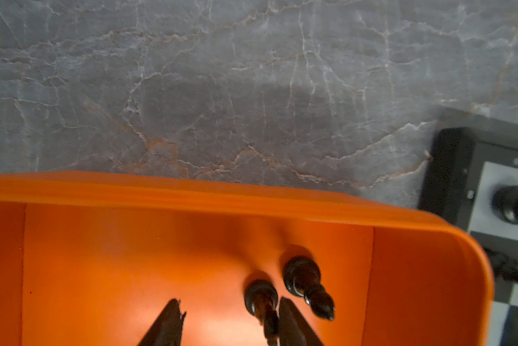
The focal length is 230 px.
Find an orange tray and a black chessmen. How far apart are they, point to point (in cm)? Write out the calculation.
Orange tray: pixel (49, 262), depth ≈ 11.7 cm
Black chessmen: pixel (300, 269), depth ≈ 11.5 cm
Offset across the image ≈ 12.7 cm
Depth offset = 11.7 - 11.5 = 0.2 cm
Straight-line distance = sqrt(offset across the image^2 + depth offset^2) = sqrt(12.7^2 + 0.2^2) = 12.7 cm
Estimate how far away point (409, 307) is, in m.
0.099
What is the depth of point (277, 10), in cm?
11.9
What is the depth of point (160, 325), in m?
0.076
